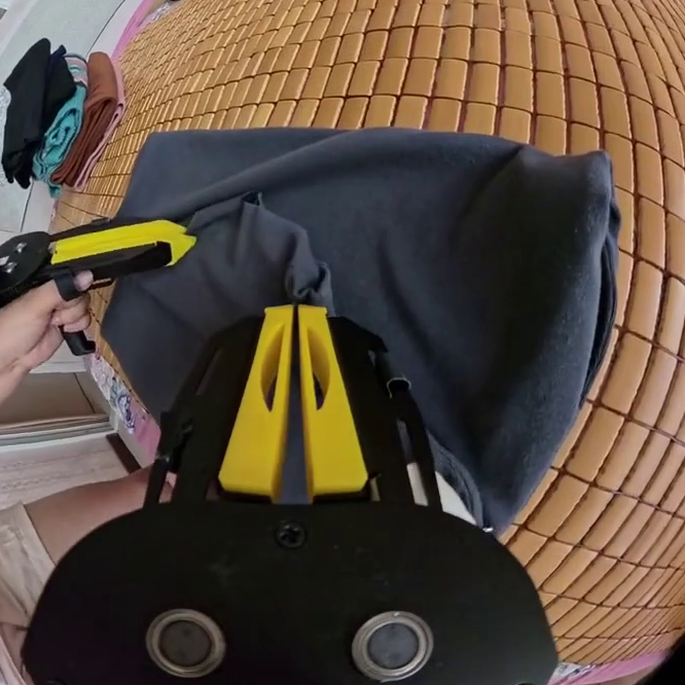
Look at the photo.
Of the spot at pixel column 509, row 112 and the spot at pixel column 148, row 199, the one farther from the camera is the spot at pixel column 148, row 199.
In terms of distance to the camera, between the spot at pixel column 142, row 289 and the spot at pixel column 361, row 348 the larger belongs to the spot at pixel column 142, row 289.
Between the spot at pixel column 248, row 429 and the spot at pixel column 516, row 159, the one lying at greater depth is the spot at pixel column 516, row 159.
